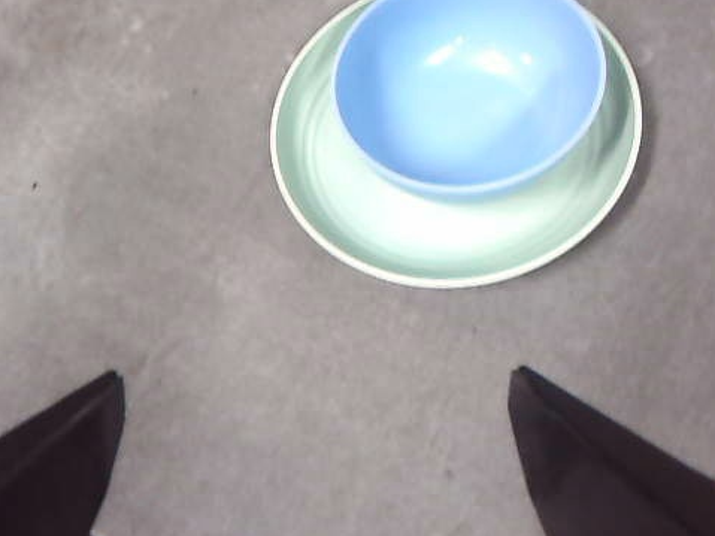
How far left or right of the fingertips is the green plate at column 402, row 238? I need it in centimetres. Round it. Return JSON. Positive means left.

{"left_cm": -5}

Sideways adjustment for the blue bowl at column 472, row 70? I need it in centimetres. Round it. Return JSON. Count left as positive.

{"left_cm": -9}

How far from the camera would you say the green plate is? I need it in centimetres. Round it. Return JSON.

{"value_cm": 37}

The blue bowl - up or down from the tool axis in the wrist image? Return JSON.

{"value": "up"}

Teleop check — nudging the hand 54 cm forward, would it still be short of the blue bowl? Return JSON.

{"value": false}

